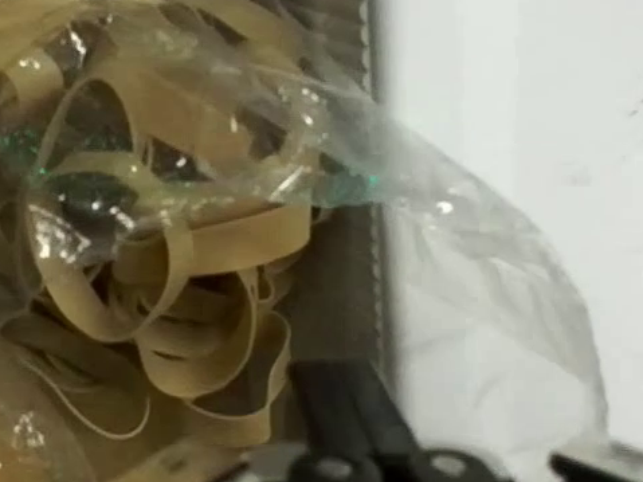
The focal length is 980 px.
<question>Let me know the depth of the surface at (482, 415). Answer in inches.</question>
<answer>12.1 inches</answer>
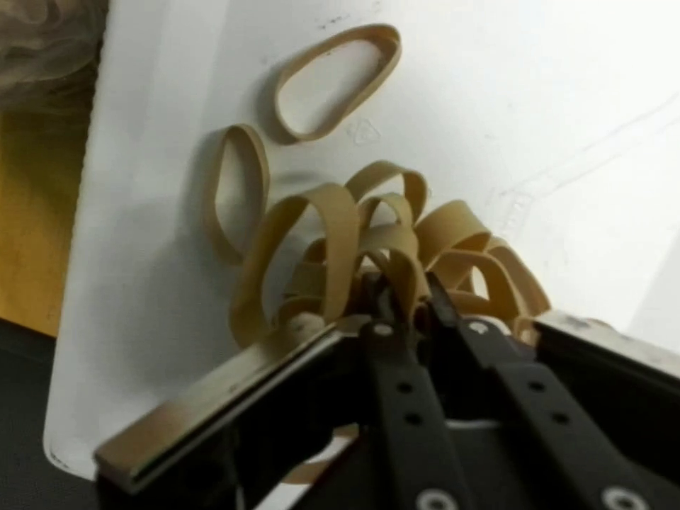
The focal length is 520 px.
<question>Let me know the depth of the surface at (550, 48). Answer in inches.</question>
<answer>7.5 inches</answer>
